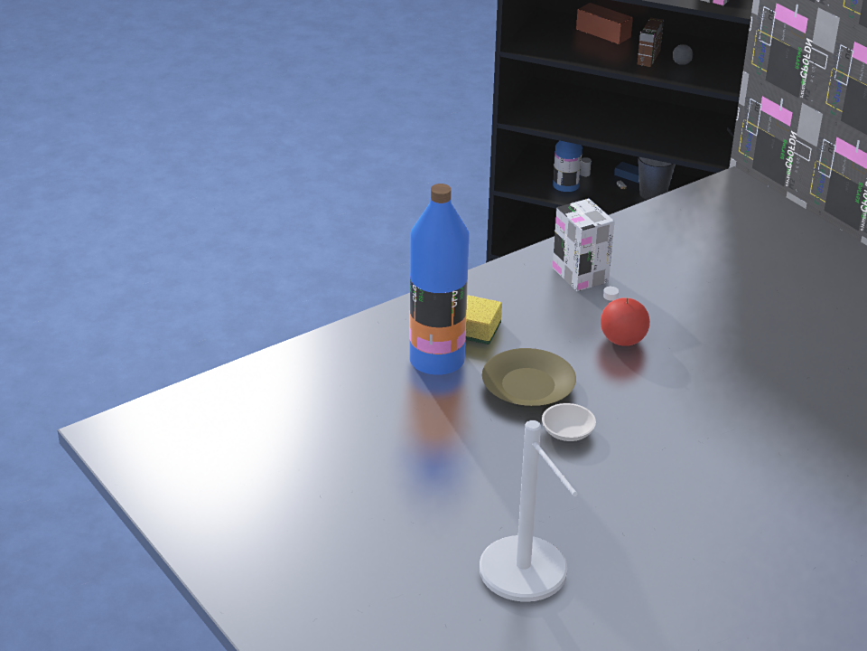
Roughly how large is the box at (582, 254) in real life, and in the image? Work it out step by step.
Real span ≈ 15.3 cm
Edges: (580, 290), (586, 198)
Apparent span = sqrt((586 - 580)^2 + (290 - 198)^2) = 92 px
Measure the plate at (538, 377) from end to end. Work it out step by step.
Real span ≈ 14.4 cm
Edges: (482, 377), (575, 377)
Apparent span = 575 - 482 = 93 px
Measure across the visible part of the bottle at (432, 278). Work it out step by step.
Real span ≈ 8.6 cm
Edges: (410, 278), (467, 280)
Apparent span = sqrt((467 - 410)^2 + (280 - 278)^2) = 57 px
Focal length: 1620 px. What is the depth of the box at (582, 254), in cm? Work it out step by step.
Distance = focal length * real span / apparent span = 1620 * 15.3 / 92 = 269.4 cm
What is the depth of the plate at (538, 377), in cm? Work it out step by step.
Distance = focal length * real span / apparent span = 1620 * 14.4 / 93 = 250.8 cm
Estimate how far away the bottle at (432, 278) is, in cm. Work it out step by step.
Distance = focal length * real span / apparent span = 1620 * 8.6 / 57 = 244.4 cm
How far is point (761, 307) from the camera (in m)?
2.692
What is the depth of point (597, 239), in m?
2.676
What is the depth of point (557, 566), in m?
2.169
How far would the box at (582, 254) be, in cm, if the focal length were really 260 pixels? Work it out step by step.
Distance = focal length * real span / apparent span = 260 * 15.3 / 92 = 43.2 cm
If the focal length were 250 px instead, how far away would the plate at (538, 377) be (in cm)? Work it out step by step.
Distance = focal length * real span / apparent span = 250 * 14.4 / 93 = 38.7 cm
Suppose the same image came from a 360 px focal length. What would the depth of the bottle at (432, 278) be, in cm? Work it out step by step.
Distance = focal length * real span / apparent span = 360 * 8.6 / 57 = 54.3 cm
